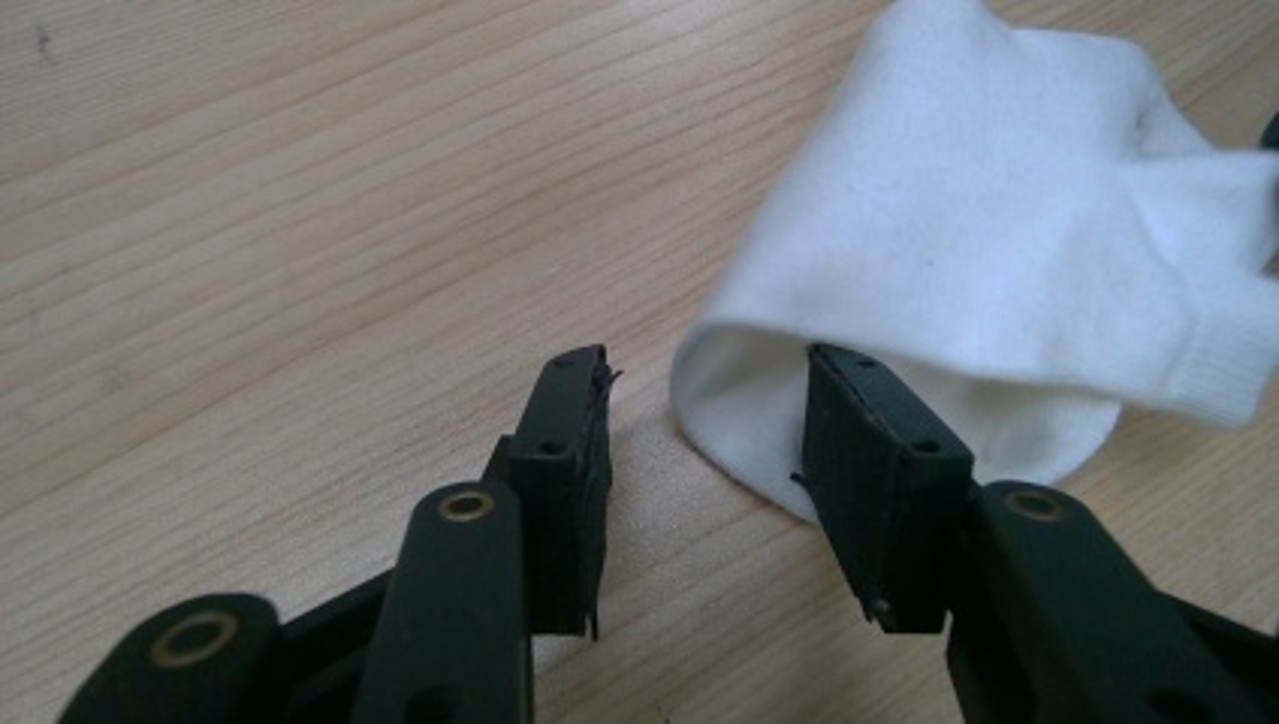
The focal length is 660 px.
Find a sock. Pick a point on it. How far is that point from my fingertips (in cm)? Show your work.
Where the fingertips would meet: pixel (695, 405), depth ~ 11.4 cm
Sock: pixel (1015, 236), depth ~ 10.4 cm
Ahead = object depth - fingertip depth = 10.4 - 11.4 = -1.0 cm
Right of the fingertips ~ 5.0 cm
Down from the fingertips ~ -2.8 cm
Straight-line distance = sqrt(ahead**2 + right**2 + down**2) = sqrt((-1.0)**2 + 5.0**2 + (-2.8)**2) = 5.8 cm
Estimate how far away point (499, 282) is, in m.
0.131
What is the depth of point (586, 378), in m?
0.086
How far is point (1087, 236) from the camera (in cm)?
10.3
